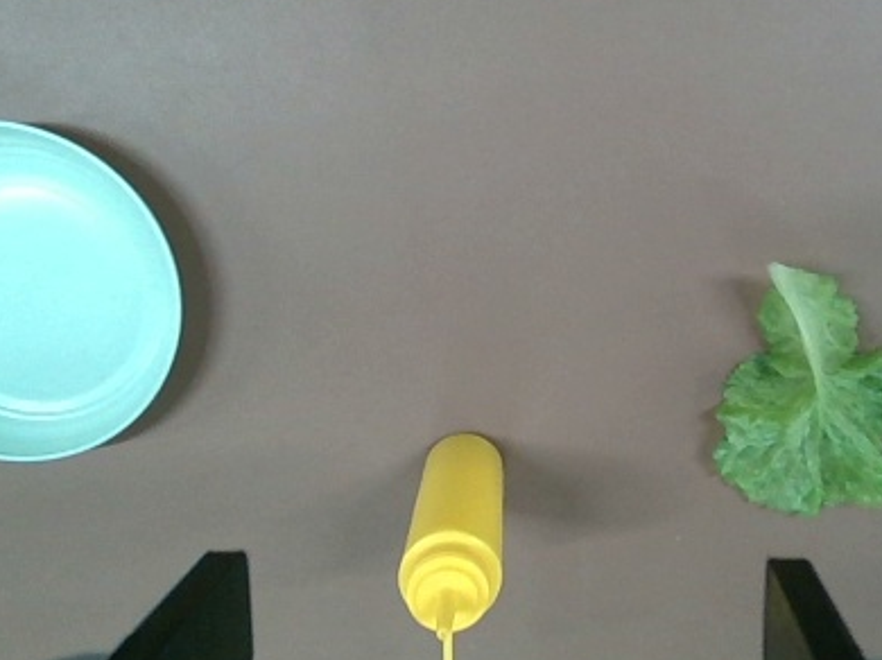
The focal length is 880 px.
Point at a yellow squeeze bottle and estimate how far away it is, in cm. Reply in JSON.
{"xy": [448, 577], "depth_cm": 39.3}
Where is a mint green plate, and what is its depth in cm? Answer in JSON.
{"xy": [12, 288], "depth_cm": 51.0}
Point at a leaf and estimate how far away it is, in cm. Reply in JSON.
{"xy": [810, 403], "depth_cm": 51.1}
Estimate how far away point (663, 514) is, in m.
0.550
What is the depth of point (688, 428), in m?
0.539
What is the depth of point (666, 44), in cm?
49.2
